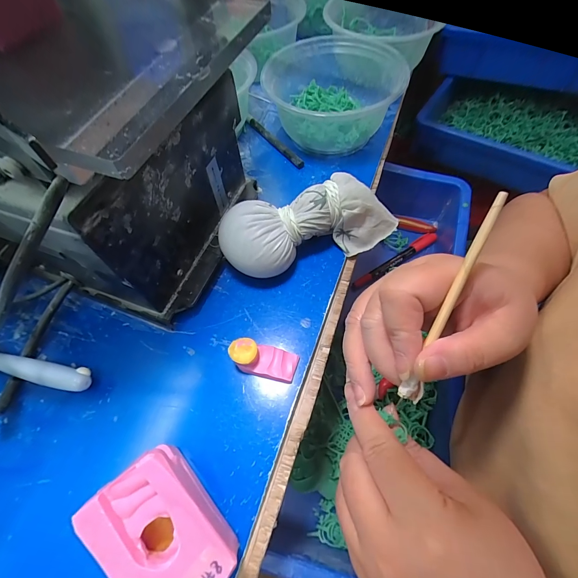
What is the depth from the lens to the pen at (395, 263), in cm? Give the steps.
Edge pixels: (355, 287), (437, 233)
Real size parallel to the image plane: about 13.2 cm
Size in the image = sqrt((437 - 355)^2 + (287 - 233)^2) = 98 px
Focal length: about 310 px
Distance = focal length * real size / size in the image = 310 * 13.2 / 98 = 41.8 cm
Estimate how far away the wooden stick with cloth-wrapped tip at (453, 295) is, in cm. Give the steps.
Edge pixels: (508, 195), (406, 399)
Real size parallel to the image plane: about 10.8 cm
Size in the image = sqrt((508 - 406)^2 + (399 - 195)^2) = 228 px
Distance = focal length * real size / size in the image = 310 * 10.8 / 228 = 14.7 cm
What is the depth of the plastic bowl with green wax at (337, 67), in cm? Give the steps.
Edge pixels: (260, 83), (408, 83)
Real size parallel to the image plane: about 15.3 cm
Size in the image = 408 - 260 = 148 px
Distance = focal length * real size / size in the image = 310 * 15.3 / 148 = 32.0 cm
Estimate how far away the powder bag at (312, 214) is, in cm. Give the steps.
Edge pixels: (223, 253), (383, 203)
Real size parallel to the image plane: about 13.6 cm
Size in the image = sqrt((383 - 223)^2 + (253 - 203)^2) = 168 px
Distance = focal length * real size / size in the image = 310 * 13.6 / 168 = 25.1 cm
